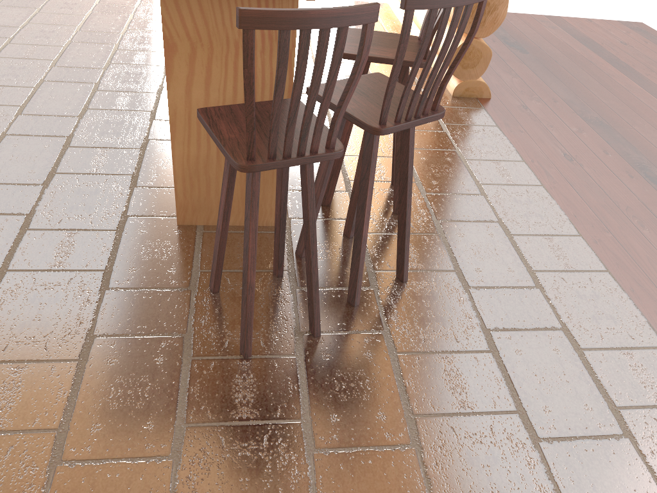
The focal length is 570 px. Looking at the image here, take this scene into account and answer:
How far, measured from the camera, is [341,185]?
3314mm

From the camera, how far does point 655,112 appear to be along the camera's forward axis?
4728 millimetres

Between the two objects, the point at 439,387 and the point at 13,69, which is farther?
the point at 13,69

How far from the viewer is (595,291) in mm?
2769

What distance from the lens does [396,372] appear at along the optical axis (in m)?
2.24

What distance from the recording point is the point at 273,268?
8.62 feet

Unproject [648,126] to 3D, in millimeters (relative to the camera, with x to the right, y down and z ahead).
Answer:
(2515, -946, 4474)

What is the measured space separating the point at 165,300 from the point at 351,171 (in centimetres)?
148

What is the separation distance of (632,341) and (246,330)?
1698 mm

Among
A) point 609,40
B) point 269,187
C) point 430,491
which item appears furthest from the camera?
point 609,40

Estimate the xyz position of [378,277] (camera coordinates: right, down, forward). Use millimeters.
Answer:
(238, 147, 2690)

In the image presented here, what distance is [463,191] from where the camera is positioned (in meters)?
3.40

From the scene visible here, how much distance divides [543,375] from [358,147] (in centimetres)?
195

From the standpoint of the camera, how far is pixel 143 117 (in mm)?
3739

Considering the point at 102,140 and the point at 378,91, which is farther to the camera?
the point at 102,140

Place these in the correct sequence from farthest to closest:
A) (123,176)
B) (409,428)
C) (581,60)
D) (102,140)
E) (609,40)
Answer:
(609,40), (581,60), (102,140), (123,176), (409,428)

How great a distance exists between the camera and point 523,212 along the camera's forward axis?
3.28 meters

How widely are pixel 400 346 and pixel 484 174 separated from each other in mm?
1654

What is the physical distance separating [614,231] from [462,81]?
1845 millimetres

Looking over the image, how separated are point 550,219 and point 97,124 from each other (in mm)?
2820

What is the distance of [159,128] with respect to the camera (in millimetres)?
3634

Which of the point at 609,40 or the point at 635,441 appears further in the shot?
the point at 609,40

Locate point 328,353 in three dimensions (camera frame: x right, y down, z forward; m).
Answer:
(0.00, 0.43, 2.29)
